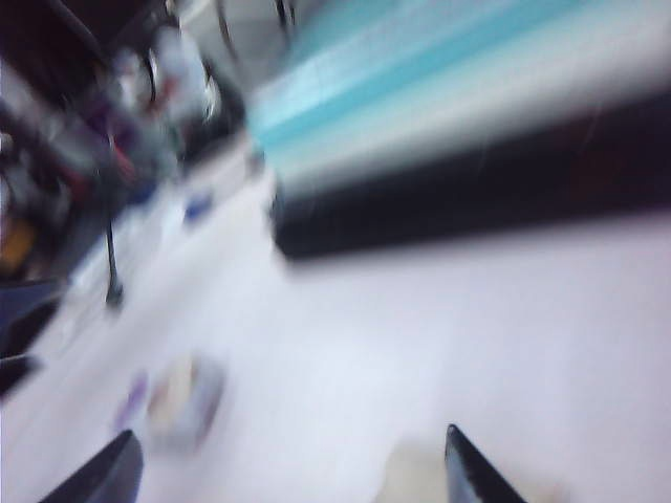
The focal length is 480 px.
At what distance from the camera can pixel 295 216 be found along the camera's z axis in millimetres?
337

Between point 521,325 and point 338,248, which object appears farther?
point 338,248

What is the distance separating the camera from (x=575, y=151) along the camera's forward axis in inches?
8.40

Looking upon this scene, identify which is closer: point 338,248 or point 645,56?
point 645,56

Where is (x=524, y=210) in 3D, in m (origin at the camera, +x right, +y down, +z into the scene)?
(0.092, -0.020, 0.240)

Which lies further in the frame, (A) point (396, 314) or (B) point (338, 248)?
(B) point (338, 248)

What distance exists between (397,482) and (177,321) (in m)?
0.300

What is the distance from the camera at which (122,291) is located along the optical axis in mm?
601

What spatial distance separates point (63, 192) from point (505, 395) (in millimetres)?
944

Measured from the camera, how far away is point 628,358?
0.184 m

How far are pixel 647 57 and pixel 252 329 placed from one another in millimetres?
289

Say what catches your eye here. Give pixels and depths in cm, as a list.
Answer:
- packet [178, 403]: 32.0 cm
- tissue [419, 477]: 20.6 cm

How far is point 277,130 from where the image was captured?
320 mm

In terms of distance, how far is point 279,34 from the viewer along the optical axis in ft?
1.783

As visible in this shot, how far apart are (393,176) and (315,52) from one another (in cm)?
12.7

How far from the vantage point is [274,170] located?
0.344 metres

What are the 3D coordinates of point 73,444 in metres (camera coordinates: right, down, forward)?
(-0.234, 0.171, 0.419)

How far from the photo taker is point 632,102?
193 mm
